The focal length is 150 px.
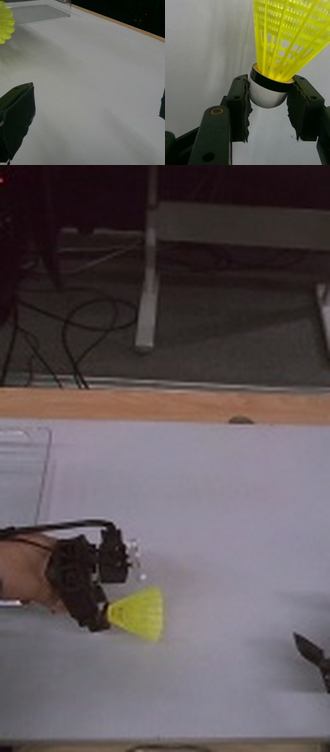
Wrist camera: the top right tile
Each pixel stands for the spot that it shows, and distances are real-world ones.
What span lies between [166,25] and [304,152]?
0.637 feet

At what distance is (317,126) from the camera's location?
74 millimetres

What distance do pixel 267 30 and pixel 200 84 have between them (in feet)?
0.319

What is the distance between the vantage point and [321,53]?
15.3 centimetres

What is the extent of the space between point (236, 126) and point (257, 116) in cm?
8.4

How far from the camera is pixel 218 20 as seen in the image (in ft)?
0.456

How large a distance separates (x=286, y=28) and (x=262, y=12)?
1.4 centimetres

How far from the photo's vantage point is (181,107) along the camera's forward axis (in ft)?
0.489

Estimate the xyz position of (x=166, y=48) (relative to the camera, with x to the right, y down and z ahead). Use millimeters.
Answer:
(-73, -31, 139)

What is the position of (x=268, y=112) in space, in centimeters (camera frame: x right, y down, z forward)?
(2.2, 3.2, 15.8)

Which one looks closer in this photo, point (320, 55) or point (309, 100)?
point (309, 100)

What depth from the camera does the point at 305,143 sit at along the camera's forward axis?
6.67 inches

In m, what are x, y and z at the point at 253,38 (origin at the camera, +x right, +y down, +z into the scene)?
(0.006, -0.042, 0.144)

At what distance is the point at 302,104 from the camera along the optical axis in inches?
3.02

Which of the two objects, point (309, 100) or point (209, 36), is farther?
point (209, 36)

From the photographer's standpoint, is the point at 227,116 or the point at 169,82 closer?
the point at 227,116

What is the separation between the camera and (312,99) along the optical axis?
0.072 m

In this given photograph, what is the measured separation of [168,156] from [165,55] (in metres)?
0.112

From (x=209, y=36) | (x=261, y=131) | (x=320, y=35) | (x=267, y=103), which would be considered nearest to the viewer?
(x=320, y=35)

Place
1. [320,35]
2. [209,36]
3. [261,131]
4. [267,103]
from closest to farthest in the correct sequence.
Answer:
[320,35] → [267,103] → [209,36] → [261,131]

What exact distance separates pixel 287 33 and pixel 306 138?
0.054 m

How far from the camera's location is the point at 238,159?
0.164 m

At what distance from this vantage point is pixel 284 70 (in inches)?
3.12
